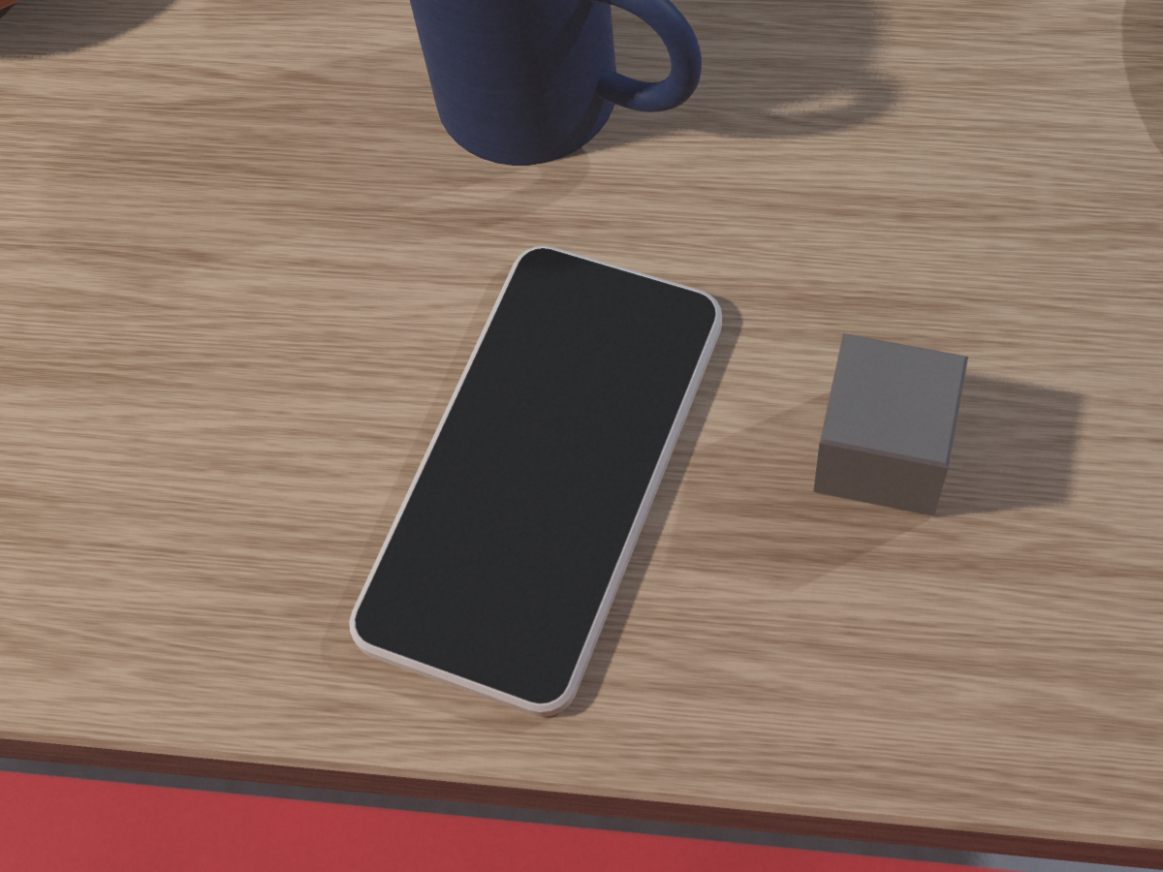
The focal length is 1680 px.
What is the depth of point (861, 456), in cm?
49.0
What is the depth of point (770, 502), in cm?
52.1
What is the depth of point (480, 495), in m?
0.521
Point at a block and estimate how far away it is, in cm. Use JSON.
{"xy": [890, 424], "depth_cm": 48.9}
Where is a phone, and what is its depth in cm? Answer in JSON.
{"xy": [538, 481], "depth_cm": 52.1}
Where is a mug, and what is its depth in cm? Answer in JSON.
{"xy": [543, 72], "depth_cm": 54.0}
